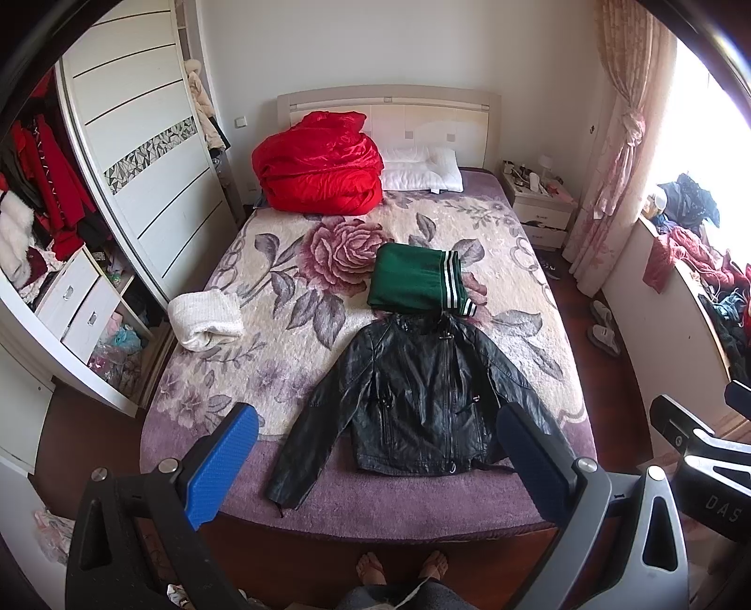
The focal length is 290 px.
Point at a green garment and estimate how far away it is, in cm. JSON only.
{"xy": [413, 280], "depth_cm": 91.4}
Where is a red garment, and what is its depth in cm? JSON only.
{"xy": [319, 166], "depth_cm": 117.7}
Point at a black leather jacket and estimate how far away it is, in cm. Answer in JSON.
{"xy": [421, 386], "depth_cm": 76.0}
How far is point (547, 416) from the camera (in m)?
0.651
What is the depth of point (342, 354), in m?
0.840
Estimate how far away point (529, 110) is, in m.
1.397
